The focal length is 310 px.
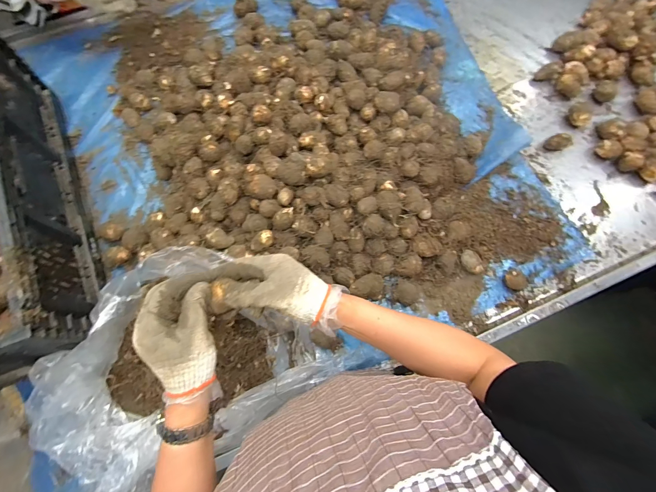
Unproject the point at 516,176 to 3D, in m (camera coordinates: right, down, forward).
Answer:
(0.392, -0.146, 0.645)

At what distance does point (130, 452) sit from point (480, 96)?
3.204 feet

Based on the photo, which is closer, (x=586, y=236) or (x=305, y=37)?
(x=586, y=236)

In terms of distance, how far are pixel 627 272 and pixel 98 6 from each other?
1.093 m

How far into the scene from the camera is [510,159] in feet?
2.148

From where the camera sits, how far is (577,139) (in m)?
0.664

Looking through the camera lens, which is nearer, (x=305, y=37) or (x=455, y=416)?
(x=455, y=416)

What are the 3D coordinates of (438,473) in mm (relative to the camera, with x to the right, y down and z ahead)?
(77, 159, 216)

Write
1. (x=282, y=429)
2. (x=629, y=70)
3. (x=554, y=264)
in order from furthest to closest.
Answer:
(x=629, y=70)
(x=554, y=264)
(x=282, y=429)

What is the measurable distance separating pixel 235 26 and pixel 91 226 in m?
0.579

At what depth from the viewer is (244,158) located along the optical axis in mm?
625

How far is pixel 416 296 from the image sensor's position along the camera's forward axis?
586 mm

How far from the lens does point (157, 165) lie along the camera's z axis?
2.105ft

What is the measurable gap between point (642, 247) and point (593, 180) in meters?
0.158

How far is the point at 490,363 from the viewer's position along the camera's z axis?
356 millimetres

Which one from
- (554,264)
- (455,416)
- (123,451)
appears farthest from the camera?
(554,264)

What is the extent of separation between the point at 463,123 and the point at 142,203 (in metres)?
0.727

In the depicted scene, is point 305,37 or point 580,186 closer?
point 580,186

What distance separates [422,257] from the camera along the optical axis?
600 millimetres

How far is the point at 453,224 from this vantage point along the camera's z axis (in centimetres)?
59.5

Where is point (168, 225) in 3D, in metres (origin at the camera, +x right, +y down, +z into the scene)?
(-0.319, -0.042, 0.617)

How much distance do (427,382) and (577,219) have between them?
0.542m

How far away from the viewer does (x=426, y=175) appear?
0.592 metres
